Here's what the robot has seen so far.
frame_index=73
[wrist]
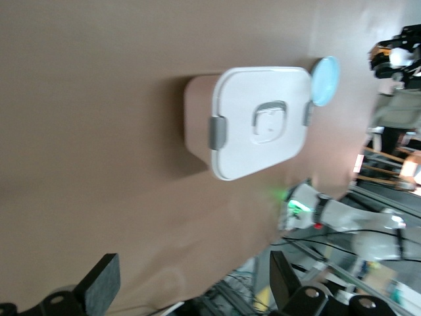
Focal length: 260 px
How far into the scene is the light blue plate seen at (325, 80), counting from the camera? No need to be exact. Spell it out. Thirty-eight inches
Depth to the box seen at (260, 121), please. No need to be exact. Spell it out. Twenty-two inches
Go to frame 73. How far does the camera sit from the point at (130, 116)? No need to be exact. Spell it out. Twenty-one inches
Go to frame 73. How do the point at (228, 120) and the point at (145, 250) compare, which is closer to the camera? The point at (228, 120)
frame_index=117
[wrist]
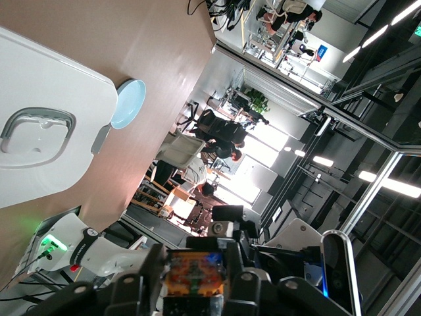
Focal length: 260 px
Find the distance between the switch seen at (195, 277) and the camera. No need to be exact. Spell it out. Six inches
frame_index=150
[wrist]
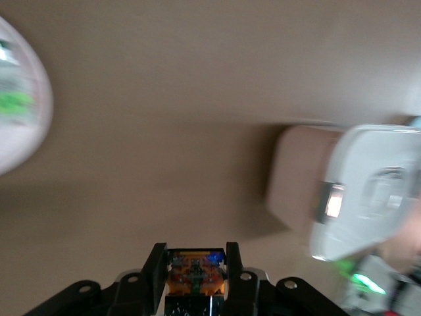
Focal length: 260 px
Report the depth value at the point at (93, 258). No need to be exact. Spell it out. Fifteen inches
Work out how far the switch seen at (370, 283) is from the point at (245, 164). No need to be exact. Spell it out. Twenty-eight inches
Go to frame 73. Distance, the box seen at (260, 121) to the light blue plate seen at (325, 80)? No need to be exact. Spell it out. Twenty-two inches
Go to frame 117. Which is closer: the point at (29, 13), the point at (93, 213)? The point at (29, 13)
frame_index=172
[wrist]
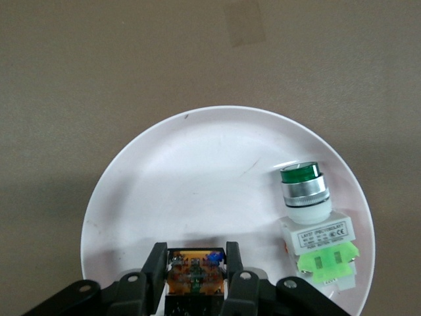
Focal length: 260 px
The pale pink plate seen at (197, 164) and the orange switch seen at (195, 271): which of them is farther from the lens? The pale pink plate
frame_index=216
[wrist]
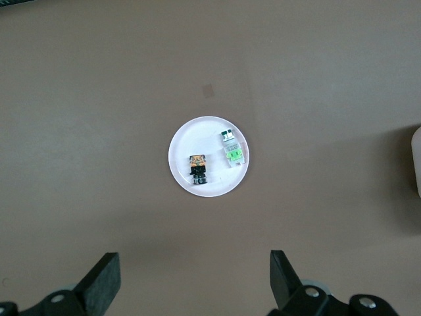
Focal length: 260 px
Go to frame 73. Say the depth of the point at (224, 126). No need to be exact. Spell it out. Twenty inches
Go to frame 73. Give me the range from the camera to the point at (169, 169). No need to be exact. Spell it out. Twenty-five inches
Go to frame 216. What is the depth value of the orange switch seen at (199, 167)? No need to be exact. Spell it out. Twenty-three inches
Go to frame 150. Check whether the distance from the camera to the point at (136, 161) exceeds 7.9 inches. Yes
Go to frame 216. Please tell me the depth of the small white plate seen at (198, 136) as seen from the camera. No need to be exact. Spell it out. Twenty-three inches
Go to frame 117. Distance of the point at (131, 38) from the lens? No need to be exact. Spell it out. Twenty-eight inches
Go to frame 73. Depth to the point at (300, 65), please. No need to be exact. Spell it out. Thirty-three inches
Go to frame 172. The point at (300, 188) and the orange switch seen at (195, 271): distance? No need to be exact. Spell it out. Three inches
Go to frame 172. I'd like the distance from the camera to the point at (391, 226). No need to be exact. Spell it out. Seven inches
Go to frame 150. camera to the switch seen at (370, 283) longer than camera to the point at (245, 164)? Yes
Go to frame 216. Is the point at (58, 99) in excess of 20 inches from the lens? Yes
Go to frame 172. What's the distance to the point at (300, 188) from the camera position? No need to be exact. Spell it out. Six inches
